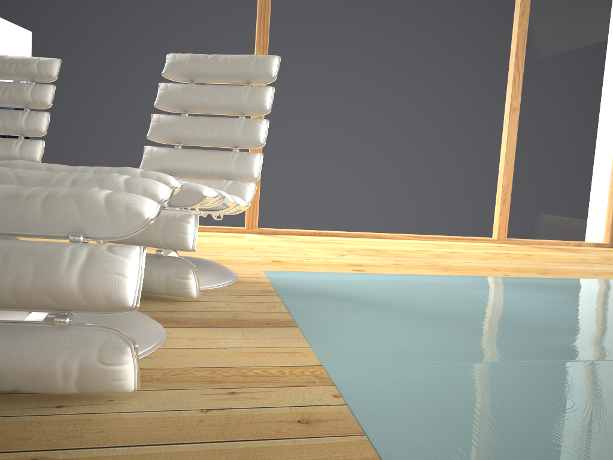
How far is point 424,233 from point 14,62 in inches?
110

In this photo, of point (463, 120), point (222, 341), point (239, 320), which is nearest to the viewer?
point (222, 341)

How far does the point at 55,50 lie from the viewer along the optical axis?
3245 mm

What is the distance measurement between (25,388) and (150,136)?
1.60 meters

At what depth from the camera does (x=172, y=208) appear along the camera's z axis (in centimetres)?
205

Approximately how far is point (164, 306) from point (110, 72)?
2.16m

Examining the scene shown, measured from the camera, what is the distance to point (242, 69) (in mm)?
2397

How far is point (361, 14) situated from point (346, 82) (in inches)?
18.3

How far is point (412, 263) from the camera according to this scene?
2829mm

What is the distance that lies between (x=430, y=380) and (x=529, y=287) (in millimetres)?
1360

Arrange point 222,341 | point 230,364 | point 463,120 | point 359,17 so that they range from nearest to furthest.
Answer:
1. point 230,364
2. point 222,341
3. point 359,17
4. point 463,120

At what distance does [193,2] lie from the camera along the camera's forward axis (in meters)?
3.38

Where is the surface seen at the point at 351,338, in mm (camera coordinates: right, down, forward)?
(125, 350, 1490)

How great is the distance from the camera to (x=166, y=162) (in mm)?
2324

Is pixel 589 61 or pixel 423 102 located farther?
pixel 589 61

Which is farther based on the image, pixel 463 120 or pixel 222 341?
pixel 463 120

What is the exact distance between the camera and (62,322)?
98 cm

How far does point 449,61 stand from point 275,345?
2.99 meters

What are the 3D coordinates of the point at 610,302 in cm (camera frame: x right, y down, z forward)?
(125, 36, 218)

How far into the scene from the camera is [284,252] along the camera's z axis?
2.90m

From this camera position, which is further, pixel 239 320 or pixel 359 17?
pixel 359 17

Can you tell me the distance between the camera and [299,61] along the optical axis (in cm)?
356

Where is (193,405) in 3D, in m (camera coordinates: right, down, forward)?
(-0.22, 0.37, 1.02)
